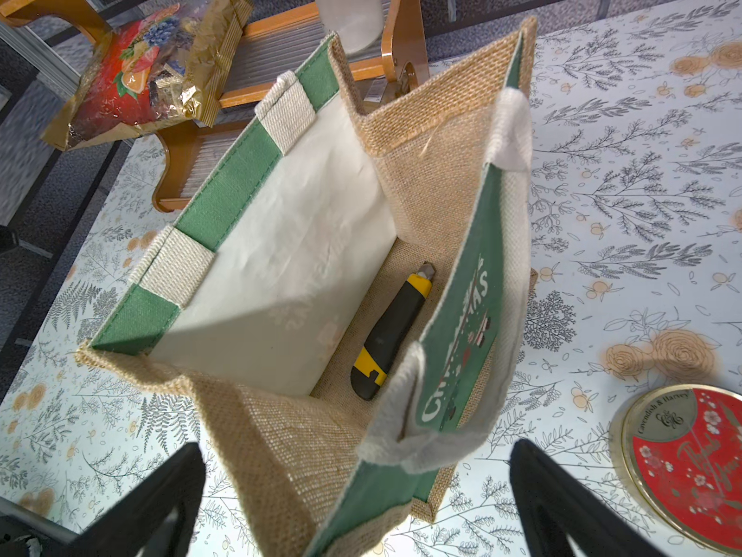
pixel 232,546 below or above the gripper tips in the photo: below
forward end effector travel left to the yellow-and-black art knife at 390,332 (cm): 23.2
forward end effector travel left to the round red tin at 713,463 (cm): 7.9
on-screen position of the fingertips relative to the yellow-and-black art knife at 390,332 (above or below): below
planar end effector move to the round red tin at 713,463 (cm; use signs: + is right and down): +24.7, +11.3
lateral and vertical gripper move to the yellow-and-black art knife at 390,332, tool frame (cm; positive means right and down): +4.0, +12.0
